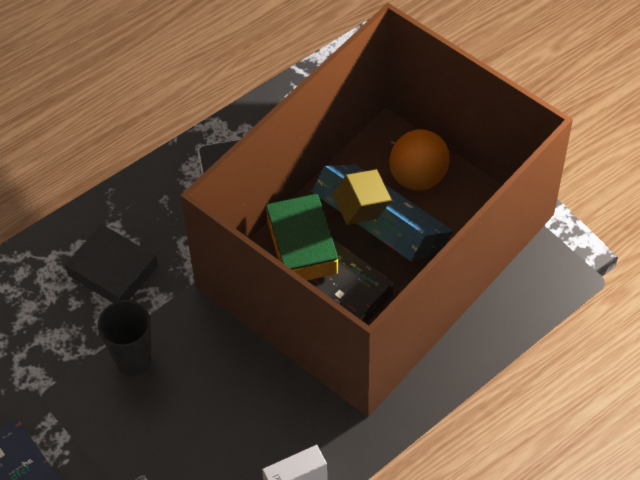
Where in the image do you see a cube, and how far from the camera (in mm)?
(361,197), 2013 mm

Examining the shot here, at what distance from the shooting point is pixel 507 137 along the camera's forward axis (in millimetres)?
2102

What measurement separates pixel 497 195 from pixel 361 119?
359 mm

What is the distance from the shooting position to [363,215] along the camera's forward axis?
2037 millimetres

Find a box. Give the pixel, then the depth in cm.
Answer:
(111, 265), 210.5 cm

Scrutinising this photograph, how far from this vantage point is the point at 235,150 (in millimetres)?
1966

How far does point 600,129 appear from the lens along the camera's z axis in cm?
300.1

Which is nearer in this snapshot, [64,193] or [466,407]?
[466,407]

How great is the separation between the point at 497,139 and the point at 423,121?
14.0 centimetres

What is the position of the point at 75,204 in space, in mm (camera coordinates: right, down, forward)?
(-339, -49, 2193)

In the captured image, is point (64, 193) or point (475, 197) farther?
point (64, 193)

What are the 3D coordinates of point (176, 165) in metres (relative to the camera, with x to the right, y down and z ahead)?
(-0.202, -0.105, 2.225)

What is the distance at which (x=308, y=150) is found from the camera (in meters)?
2.14

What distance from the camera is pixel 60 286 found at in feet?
6.96

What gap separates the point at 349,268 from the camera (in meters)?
2.08

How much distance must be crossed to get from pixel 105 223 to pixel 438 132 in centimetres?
48.0

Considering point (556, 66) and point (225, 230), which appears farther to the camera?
point (556, 66)

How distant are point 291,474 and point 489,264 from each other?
1.283 ft

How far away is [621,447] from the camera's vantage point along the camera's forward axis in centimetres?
264.9
